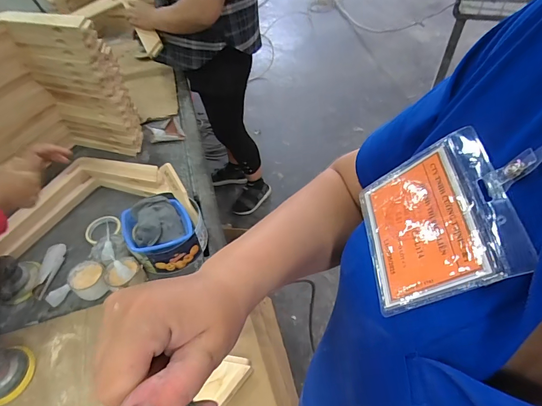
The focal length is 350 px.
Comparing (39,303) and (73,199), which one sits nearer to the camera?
(39,303)

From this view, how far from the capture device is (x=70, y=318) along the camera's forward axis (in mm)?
734

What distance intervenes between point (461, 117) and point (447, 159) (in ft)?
0.098

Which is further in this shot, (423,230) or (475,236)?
(423,230)

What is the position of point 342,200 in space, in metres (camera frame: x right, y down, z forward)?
(0.070, -0.002, 0.350)

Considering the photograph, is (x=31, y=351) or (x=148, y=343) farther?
(x=31, y=351)

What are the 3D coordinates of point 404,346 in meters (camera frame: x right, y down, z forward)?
(0.077, 0.084, 0.201)

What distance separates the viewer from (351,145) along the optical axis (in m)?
2.271

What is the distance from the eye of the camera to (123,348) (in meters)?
0.157

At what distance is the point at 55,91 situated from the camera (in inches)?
40.62

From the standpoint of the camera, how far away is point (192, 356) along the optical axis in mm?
170

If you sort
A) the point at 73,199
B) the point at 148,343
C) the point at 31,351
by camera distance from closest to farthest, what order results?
the point at 148,343, the point at 31,351, the point at 73,199

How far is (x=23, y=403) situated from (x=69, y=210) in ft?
1.687

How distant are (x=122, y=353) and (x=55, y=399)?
0.656 meters

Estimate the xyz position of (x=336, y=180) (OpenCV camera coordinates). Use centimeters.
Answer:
(6.7, -2.3, 37.1)

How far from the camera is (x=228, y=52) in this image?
1.317 metres

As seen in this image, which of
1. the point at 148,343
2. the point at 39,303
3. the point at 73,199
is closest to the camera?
the point at 148,343

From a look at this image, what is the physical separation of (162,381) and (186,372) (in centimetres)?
1.2

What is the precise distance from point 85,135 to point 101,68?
30.4 centimetres

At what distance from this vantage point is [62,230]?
0.953 meters

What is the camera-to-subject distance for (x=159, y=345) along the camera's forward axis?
165mm

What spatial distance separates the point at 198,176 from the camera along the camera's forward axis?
104.0 cm

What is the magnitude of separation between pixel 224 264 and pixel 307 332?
1.206 metres
